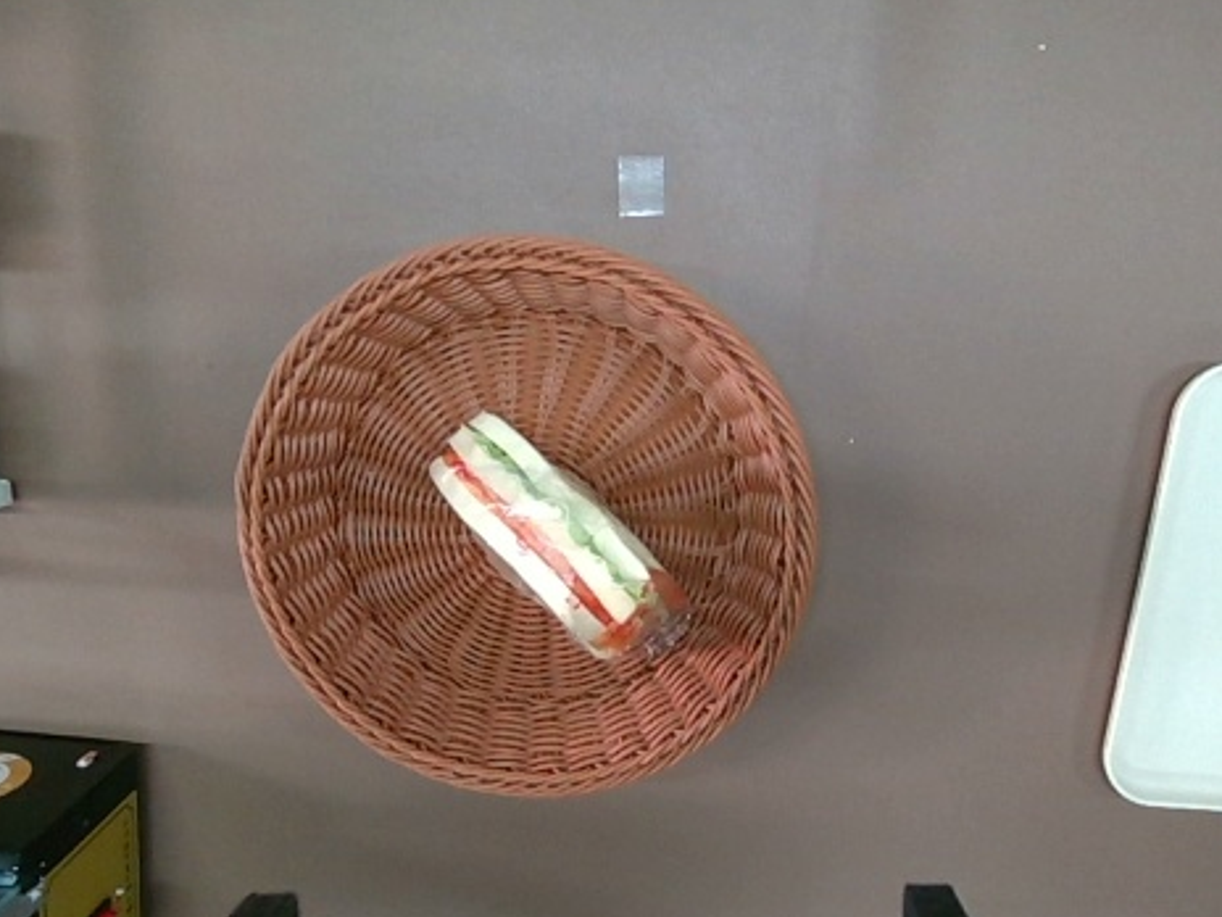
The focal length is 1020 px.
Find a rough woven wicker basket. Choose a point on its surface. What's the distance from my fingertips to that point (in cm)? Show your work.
Where the fingertips would meet: at (595, 856), depth ≈ 16.3 cm
Rough woven wicker basket: at (620, 370), depth ≈ 54.2 cm
Forward = object depth - fingertip depth = 54.2 - 16.3 = 37.9 cm
Right of the fingertips ≈ -1.5 cm
Down from the fingertips ≈ -13.7 cm
Total distance = √(forward² + right² + down²) = √(37.9² + (-1.5)² + (-13.7)²) = 40.3 cm
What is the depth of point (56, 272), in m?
0.55
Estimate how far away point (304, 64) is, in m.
0.52
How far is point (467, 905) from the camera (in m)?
0.63
